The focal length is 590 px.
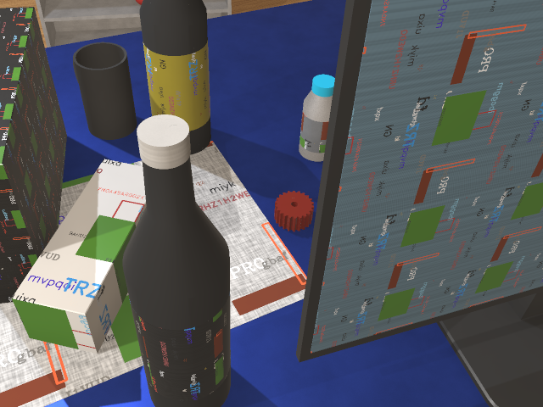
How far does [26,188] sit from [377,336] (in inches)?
13.71

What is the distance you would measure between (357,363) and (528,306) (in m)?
0.184

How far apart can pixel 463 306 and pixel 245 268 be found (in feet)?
0.790

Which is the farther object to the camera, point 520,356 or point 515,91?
point 520,356

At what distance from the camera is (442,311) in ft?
1.695

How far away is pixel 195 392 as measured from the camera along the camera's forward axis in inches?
19.49

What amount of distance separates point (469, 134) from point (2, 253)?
432 millimetres

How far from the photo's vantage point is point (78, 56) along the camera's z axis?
75.4 cm

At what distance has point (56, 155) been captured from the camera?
71.6cm

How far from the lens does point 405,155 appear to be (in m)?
0.354

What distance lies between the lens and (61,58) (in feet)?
3.066

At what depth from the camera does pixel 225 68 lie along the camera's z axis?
0.938 meters

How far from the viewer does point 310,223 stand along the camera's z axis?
2.324 feet

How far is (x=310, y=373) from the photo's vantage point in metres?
0.571

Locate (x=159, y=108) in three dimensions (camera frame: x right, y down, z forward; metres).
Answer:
(-0.139, -0.118, 0.739)

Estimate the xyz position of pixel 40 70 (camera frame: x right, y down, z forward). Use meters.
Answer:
(-0.260, -0.149, 0.671)

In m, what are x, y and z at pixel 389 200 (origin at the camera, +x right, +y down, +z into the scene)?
(0.076, -0.002, 0.380)

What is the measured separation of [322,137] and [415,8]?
1.577 feet

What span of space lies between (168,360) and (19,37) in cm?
38.5
